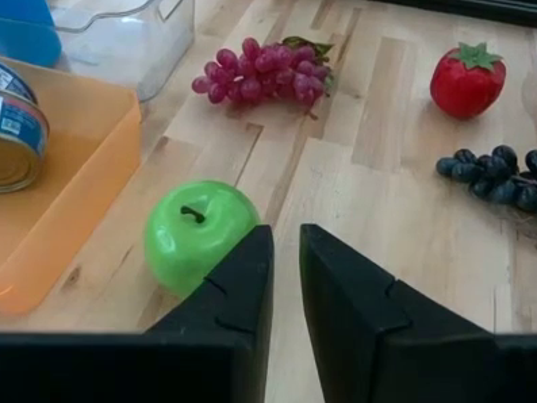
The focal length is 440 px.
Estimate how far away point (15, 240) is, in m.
0.34
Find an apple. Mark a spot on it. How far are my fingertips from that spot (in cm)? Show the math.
Where the fingertips would meet: at (289, 240), depth ≈ 11.0 cm
Apple: at (204, 215), depth ≈ 27.9 cm
Ahead = object depth − fingertip depth = 27.9 − 11.0 = 16.9 cm
Right of the fingertips ≈ -3.8 cm
Down from the fingertips ≈ 1.4 cm
Distance = √(ahead² + right² + down²) = √(16.9² + (-3.8)² + 1.4²) = 17.4 cm
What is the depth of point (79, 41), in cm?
44.4
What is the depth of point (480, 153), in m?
0.41
